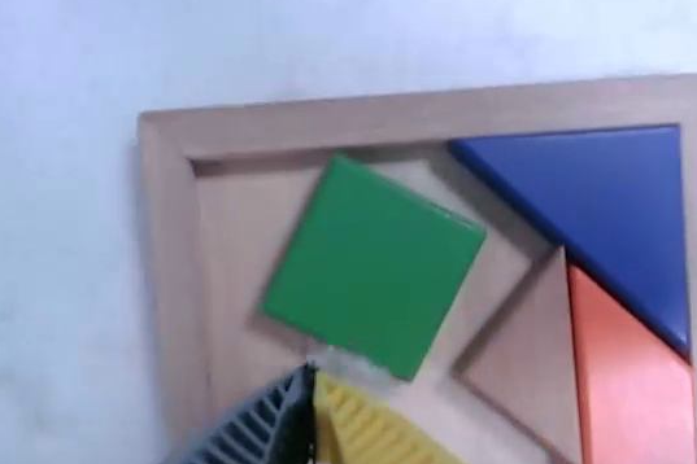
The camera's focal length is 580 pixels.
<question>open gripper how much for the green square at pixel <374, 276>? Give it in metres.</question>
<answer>0.04</answer>
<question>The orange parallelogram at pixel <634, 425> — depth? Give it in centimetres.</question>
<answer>12</answer>
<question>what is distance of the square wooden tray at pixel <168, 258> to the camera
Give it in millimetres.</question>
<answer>124</answer>
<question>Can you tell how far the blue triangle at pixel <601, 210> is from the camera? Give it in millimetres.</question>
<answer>122</answer>
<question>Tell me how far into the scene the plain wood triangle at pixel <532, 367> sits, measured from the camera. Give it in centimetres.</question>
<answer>13</answer>
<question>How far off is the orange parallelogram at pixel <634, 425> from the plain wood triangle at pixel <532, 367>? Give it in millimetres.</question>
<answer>24</answer>
